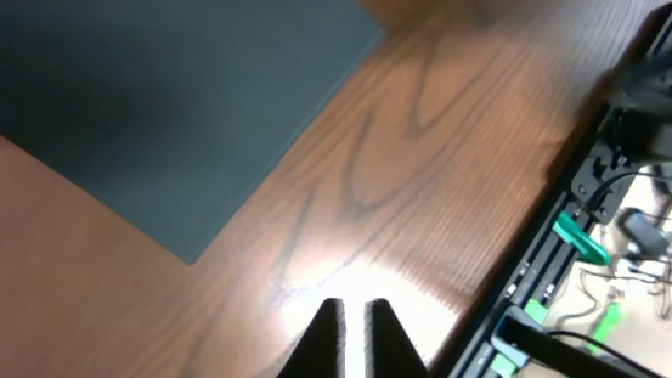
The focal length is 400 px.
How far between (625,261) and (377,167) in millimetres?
318

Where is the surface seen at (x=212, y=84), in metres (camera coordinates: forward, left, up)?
(0.245, 0.076, 0.064)

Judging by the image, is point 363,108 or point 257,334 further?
point 363,108

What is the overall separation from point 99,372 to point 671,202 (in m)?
0.62

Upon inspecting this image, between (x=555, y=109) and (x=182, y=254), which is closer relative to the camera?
(x=182, y=254)

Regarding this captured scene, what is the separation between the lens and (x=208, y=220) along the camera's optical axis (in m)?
0.24

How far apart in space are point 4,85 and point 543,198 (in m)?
0.45

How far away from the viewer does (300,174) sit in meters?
0.34

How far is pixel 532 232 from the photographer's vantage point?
39.7 centimetres

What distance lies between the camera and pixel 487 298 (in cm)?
39.0

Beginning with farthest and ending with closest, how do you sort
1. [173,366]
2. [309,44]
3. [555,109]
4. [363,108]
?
1. [555,109]
2. [363,108]
3. [173,366]
4. [309,44]

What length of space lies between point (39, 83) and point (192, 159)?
88mm

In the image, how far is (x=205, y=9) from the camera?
0.24 metres

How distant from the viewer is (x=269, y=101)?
0.26 m

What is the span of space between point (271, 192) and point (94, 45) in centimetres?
16.2

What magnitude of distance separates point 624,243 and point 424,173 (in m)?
0.26

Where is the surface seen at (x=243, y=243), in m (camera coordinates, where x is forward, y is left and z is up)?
(0.332, 0.076, -0.045)

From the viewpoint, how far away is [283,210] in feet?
1.12

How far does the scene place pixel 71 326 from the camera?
299 millimetres

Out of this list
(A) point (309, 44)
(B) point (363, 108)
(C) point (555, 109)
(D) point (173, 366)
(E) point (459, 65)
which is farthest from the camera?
(C) point (555, 109)

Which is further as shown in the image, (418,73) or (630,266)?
(630,266)

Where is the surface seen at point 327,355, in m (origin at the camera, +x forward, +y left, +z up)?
(0.070, 0.001, -0.029)

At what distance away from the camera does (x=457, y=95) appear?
38.7 cm
